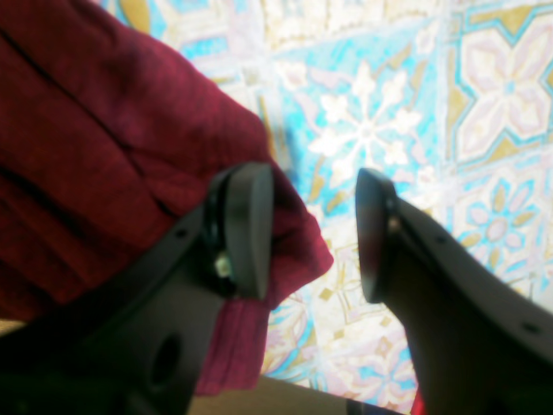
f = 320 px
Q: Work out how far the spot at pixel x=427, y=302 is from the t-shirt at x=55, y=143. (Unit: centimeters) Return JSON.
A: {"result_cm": 13.0}
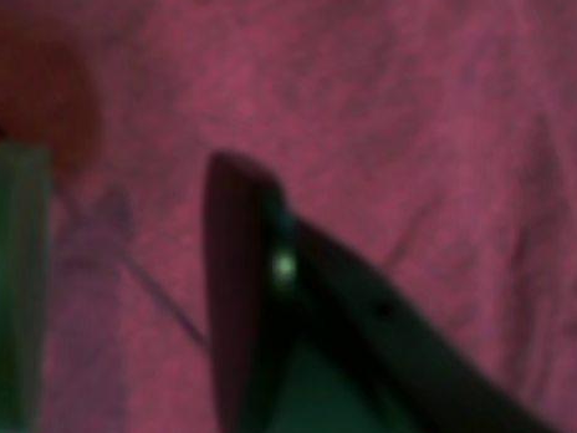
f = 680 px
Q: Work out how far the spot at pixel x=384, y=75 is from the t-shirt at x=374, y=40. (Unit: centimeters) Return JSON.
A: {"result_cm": 0.9}
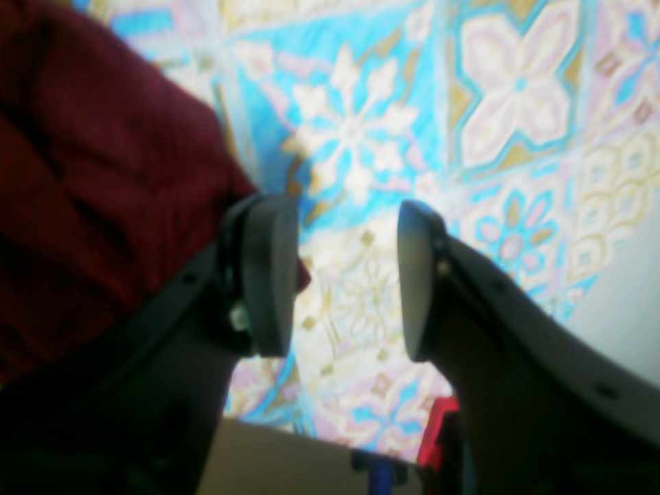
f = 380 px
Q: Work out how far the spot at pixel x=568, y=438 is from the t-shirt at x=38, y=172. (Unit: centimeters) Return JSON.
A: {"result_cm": 15.8}
